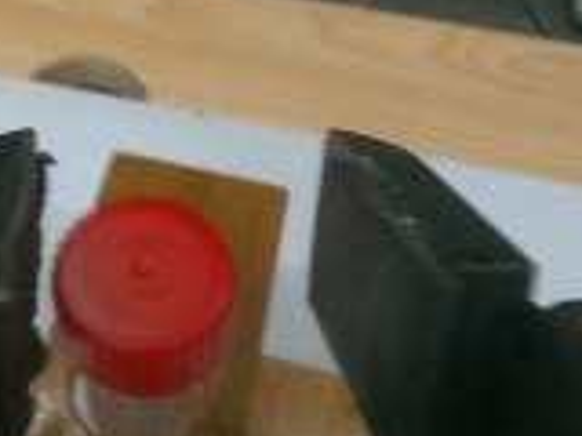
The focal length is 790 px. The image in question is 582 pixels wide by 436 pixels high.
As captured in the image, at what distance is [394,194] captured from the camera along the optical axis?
0.090 meters

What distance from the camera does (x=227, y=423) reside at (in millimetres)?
124

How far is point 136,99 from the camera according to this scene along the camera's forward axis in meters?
0.301

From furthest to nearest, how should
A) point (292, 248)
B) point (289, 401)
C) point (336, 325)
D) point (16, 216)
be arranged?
point (292, 248) > point (289, 401) > point (336, 325) > point (16, 216)

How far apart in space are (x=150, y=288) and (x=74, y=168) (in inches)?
7.03

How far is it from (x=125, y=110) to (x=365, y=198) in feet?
0.638

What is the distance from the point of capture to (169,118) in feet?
0.898

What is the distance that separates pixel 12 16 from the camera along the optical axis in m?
0.321

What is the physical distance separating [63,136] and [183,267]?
18.8 centimetres

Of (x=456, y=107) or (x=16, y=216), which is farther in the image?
(x=456, y=107)

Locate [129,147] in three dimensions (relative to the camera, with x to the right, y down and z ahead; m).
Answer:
(-0.054, -0.024, 0.262)

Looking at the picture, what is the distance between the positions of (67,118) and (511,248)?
0.212 m

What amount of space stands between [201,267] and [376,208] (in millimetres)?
20

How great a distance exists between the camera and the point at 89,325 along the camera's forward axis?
8.2cm

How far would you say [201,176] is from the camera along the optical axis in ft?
0.499

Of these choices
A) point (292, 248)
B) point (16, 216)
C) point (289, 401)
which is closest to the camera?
point (16, 216)

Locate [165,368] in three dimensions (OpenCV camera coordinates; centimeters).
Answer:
(-1.3, 1.6, 8.5)

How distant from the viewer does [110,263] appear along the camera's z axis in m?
0.086

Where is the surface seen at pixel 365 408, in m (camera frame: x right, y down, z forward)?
(0.008, 0.021, 0.094)

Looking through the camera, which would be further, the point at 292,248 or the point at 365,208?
the point at 292,248

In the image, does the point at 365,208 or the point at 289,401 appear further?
the point at 289,401

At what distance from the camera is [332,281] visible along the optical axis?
10.2 centimetres

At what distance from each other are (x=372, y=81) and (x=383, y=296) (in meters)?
0.250
